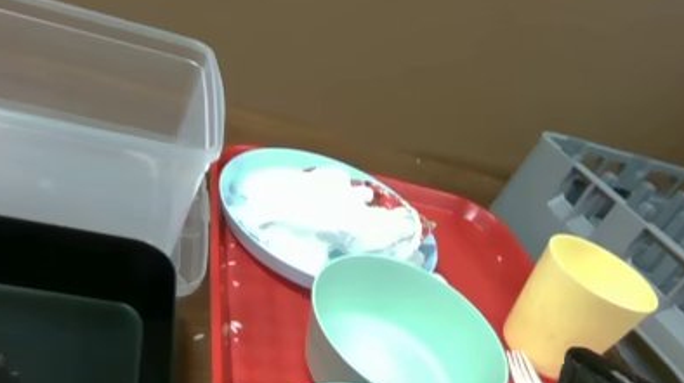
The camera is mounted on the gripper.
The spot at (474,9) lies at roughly 615 millimeters from the camera.
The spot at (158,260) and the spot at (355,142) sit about 381 millimeters from each other.
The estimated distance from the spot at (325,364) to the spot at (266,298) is 84 millimeters.
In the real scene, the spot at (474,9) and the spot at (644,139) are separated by 307 millimeters, point to point.
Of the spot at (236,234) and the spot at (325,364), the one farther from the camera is the spot at (236,234).
